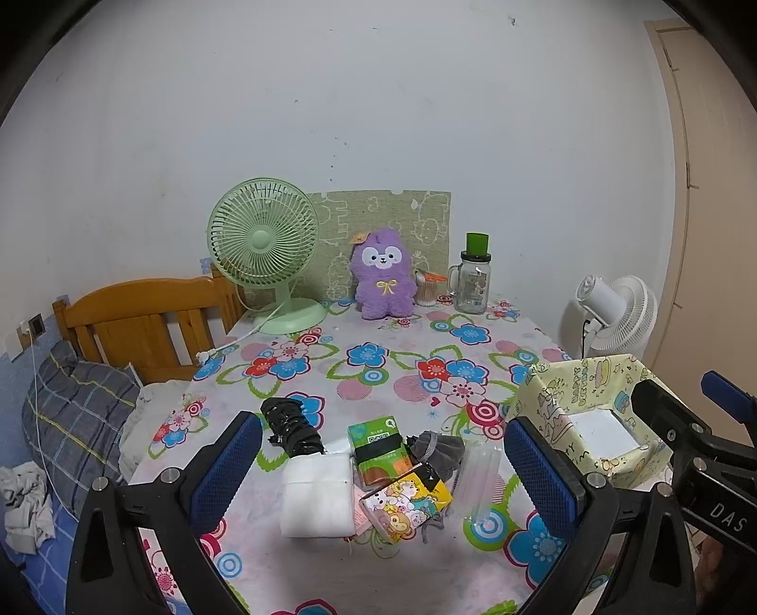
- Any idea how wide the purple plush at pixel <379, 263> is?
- 125 mm
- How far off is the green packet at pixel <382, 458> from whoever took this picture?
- 283 mm
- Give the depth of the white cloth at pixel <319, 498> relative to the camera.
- 235 mm
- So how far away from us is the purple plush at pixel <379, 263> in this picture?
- 650 mm
